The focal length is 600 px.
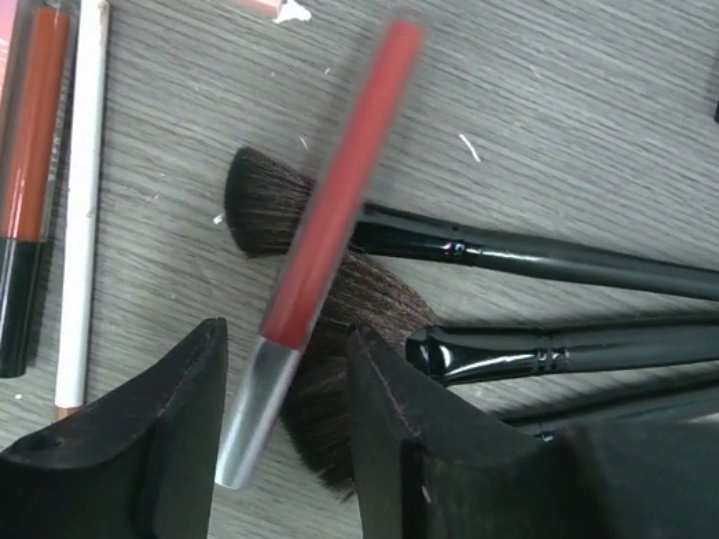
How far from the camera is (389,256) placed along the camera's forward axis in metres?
0.173

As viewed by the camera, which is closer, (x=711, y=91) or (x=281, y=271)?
(x=281, y=271)

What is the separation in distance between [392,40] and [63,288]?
114 mm

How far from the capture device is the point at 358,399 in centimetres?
12.4

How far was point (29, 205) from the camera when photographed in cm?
15.2

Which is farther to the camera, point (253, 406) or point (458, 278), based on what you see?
point (458, 278)

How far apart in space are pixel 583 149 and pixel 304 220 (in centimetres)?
8.8

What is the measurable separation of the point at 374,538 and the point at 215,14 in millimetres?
142

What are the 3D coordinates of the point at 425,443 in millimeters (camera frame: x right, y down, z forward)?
(8, 22, 75)

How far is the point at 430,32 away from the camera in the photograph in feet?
0.576

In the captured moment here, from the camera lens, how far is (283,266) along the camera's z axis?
0.523 ft

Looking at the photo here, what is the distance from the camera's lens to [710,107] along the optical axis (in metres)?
0.190

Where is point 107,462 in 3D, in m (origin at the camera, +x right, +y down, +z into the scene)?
(-0.025, 0.019, 0.056)

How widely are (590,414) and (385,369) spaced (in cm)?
10.2

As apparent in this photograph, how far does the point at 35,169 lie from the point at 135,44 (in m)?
0.046

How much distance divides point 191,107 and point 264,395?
8.4 centimetres

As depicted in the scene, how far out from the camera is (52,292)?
0.163 meters

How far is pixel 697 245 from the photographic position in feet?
0.629

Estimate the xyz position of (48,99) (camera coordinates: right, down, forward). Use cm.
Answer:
(-8.4, -4.6, 15.2)

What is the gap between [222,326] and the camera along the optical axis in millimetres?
140

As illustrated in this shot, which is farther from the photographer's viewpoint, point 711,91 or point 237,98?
point 711,91
